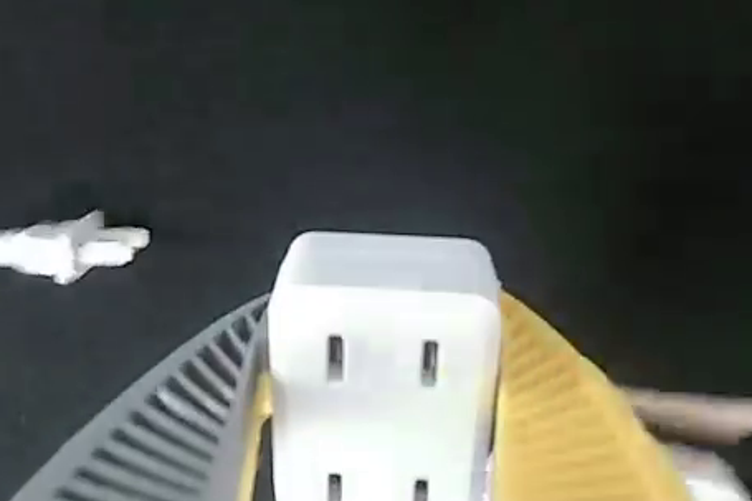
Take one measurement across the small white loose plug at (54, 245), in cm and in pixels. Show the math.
True span ≈ 2.0 cm
Edge pixels: (50, 221), (62, 283)
Span in pixels = √((62 - 50)² + (283 - 221)²) = 63 px
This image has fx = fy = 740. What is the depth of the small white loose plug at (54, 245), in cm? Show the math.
Depth = focal length · true span / span in pixels = 740 · 2.0 / 63 = 23.5 cm
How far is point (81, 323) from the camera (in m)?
0.259
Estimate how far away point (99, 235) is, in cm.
24.4
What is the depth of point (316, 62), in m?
0.230
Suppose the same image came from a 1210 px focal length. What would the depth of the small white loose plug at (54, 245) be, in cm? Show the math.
Depth = focal length · true span / span in pixels = 1210 · 2.0 / 63 = 38.4 cm
